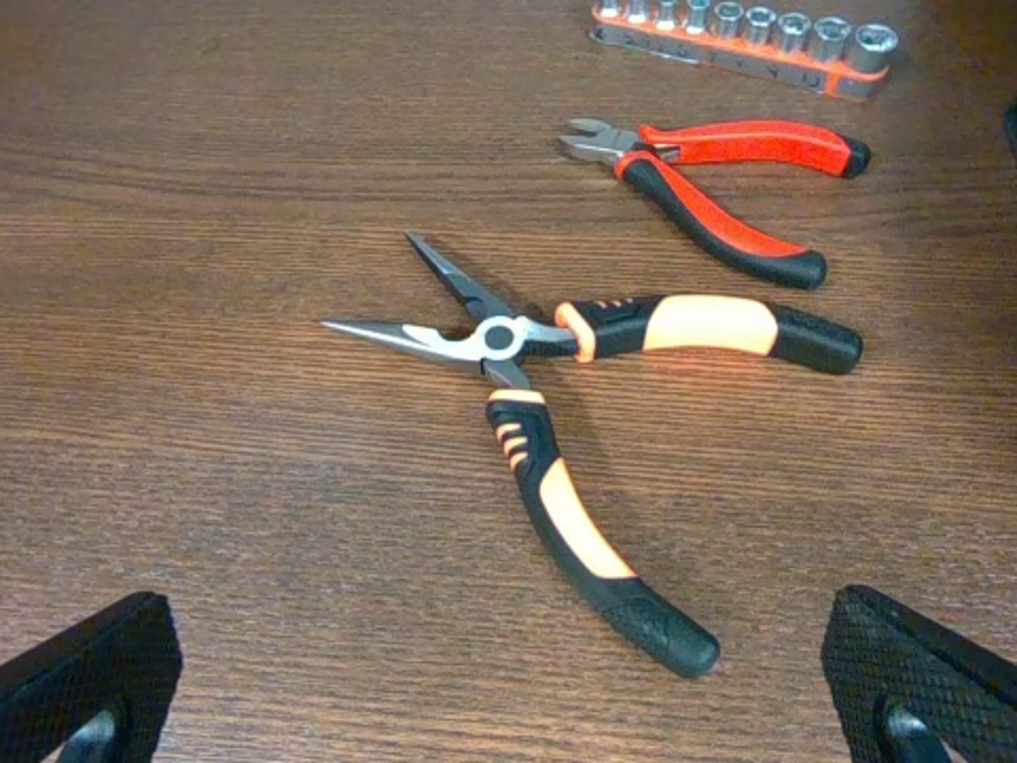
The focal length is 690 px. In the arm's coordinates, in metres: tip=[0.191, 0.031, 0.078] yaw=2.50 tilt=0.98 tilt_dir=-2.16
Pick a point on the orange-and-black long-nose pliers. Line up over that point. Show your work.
Orange-and-black long-nose pliers: pixel (600, 329)
Spot straight below the gripper: (528, 697)
Error right in the image ≈ 0.023 m
Error up in the image ≈ 0.101 m
Image right, in the arm's axes = (cos(yaw), sin(yaw)) = (cos(2.50), sin(2.50)) = (-0.801, 0.598)
Image up, in the arm's axes = (-sin(yaw), cos(yaw)) = (-0.598, -0.801)
Move = error right * image right + error up * image up = 0.023 * (-0.801, 0.598) + 0.101 * (-0.598, -0.801) = (-0.079, -0.067) m
Goal = tip + move = (0.191, 0.031) + (-0.079, -0.067) = (0.112, -0.036) m
Length of the move = sqrt((-0.079)^2 + (-0.067)^2) = 0.104 m
Lined up to begin with (within 0.02 m)? 0.104 >= 0.02, so no
